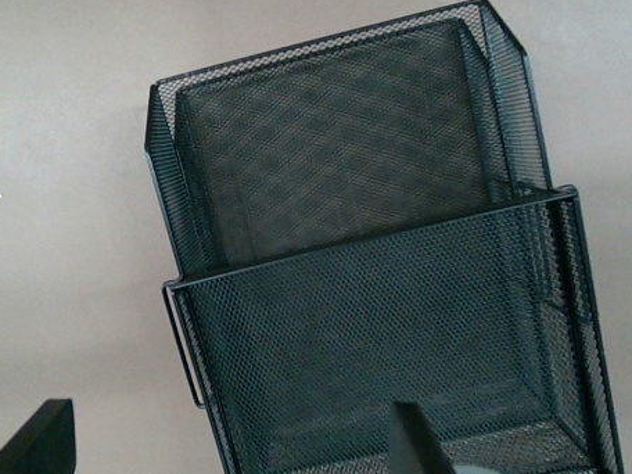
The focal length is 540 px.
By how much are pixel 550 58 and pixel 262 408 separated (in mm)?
389

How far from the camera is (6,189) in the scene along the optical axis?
45.9 centimetres

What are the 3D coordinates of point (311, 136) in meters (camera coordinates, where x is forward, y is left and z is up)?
(0.457, 0.005, 0.086)

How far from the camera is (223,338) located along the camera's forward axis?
0.415 m

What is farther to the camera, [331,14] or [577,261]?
[331,14]

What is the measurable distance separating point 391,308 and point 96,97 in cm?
31.7

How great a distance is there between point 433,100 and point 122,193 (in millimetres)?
279

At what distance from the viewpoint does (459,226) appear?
47.1cm

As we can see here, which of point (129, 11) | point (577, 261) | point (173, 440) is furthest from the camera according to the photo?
point (173, 440)

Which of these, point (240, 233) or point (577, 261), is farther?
point (240, 233)

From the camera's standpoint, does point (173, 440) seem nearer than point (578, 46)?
No

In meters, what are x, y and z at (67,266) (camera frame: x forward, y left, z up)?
(0.472, 0.227, -0.027)

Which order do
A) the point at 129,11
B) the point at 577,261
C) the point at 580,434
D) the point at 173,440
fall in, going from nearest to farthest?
the point at 577,261 < the point at 580,434 < the point at 129,11 < the point at 173,440

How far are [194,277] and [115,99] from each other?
0.699 feet

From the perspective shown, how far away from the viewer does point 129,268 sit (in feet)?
1.554

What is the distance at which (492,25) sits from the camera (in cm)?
36.5

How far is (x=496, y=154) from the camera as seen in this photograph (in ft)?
1.424

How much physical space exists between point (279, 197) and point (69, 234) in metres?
0.193

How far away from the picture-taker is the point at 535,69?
1.486 feet

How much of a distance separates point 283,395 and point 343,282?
119mm

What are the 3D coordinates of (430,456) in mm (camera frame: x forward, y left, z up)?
(122, -25, -49)

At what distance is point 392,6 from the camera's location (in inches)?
17.35

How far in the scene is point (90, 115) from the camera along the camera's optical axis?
450 mm
